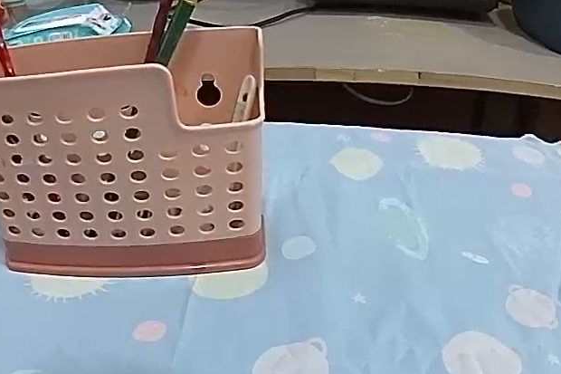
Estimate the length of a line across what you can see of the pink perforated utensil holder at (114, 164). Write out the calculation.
Physical span ≈ 15.8 cm
Edges: (106, 38), (118, 275)
Span in the image = √((118 − 106)² + (275 − 38)²) = 237 px
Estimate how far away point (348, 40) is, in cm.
63.2
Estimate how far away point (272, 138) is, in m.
0.50
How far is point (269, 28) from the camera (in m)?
0.69
